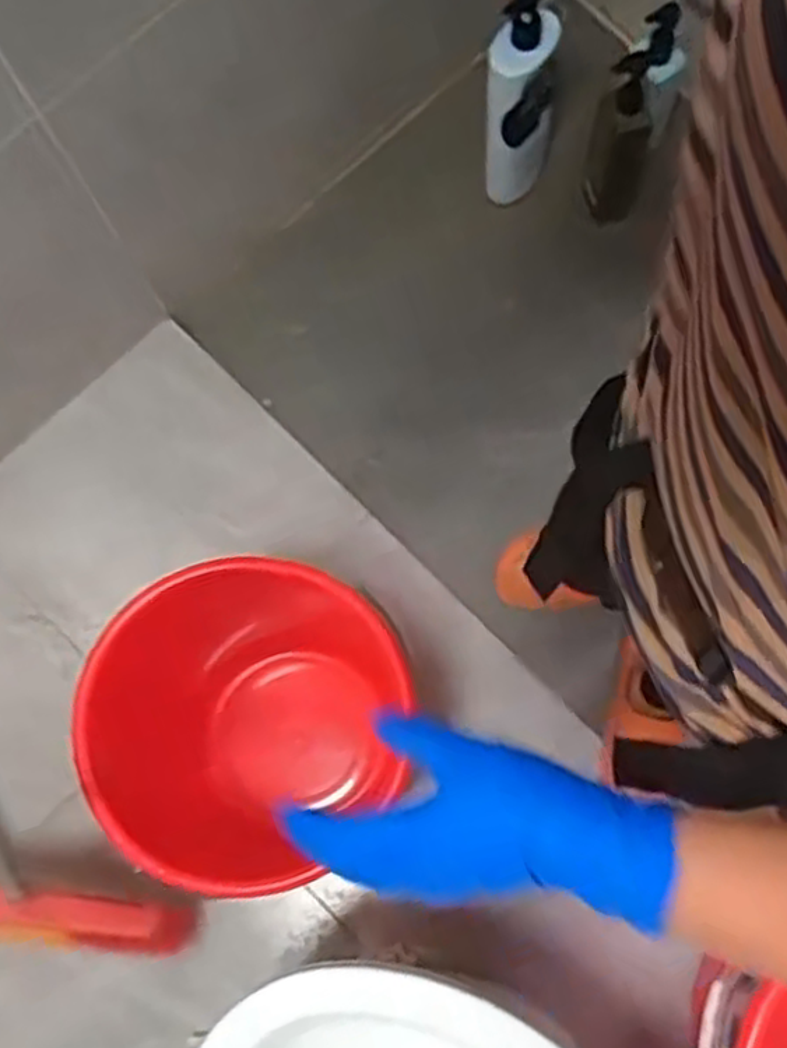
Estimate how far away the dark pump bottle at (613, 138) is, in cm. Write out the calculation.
Opposite edges: (641, 50), (600, 225)
Real size ~ 23.6 cm
Apparent size = sqrt((641 - 600)**2 + (225 - 50)**2) = 180 px
Focal length ~ 900 px
Distance from the camera = focal length * real size / apparent size = 900 * 23.6 / 180 = 118.0 cm
